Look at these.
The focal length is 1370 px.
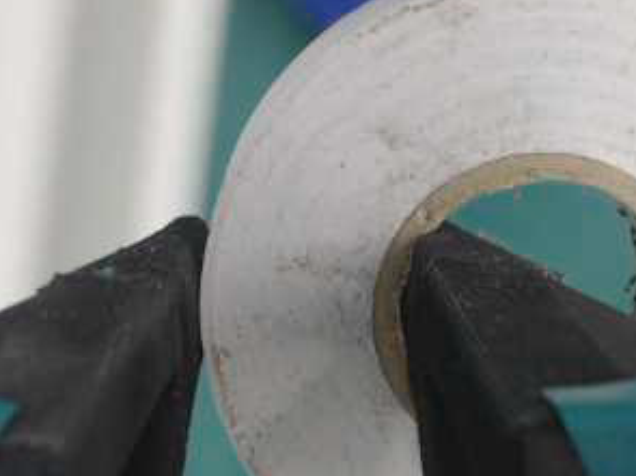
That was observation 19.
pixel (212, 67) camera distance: 0.381 metres.
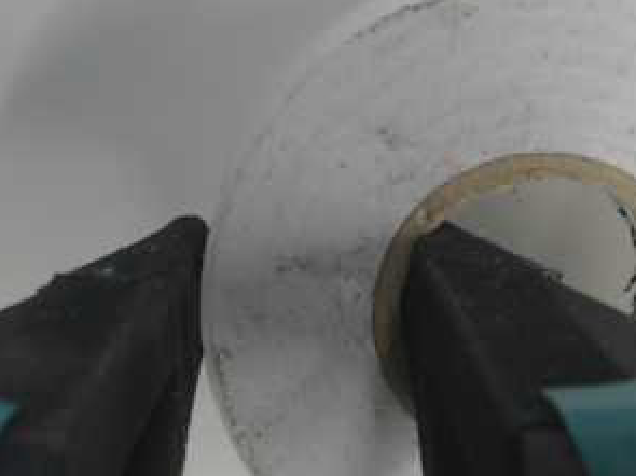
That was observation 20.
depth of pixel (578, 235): 0.140 metres.
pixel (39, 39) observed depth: 0.179 metres.
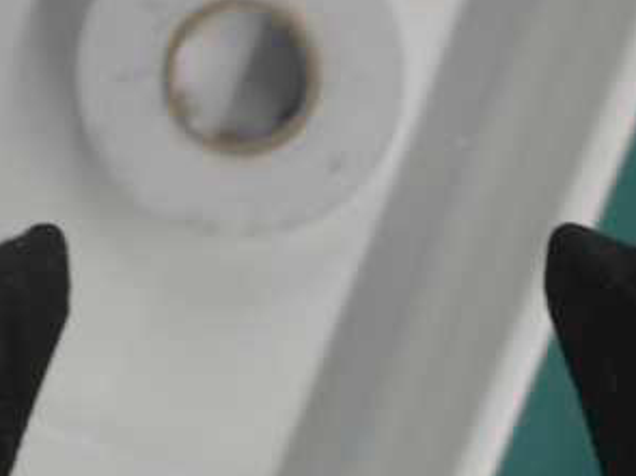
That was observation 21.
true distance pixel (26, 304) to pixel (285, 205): 0.170 metres.
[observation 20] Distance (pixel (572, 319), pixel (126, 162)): 0.087 metres.
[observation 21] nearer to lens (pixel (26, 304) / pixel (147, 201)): Pixel (26, 304).
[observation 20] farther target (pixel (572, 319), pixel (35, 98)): Pixel (35, 98).
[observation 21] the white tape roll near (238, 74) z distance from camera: 0.329 metres.
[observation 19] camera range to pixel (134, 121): 0.359 metres.
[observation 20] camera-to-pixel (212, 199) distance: 0.184 metres.
